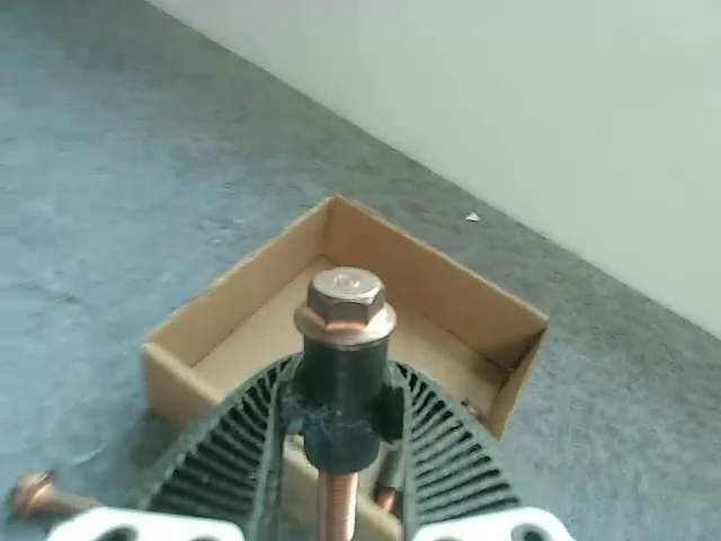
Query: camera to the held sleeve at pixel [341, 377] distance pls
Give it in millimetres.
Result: Close to 106 millimetres.
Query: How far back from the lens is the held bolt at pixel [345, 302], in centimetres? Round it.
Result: The held bolt at pixel [345, 302] sits about 10 centimetres away.
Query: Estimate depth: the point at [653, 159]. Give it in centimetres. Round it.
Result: About 36 centimetres.
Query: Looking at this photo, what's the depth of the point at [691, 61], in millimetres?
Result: 319 millimetres, roughly.
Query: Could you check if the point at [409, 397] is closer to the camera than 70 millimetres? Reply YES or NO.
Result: NO
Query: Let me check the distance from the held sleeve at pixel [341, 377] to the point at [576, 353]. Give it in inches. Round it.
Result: It comes to 11 inches.
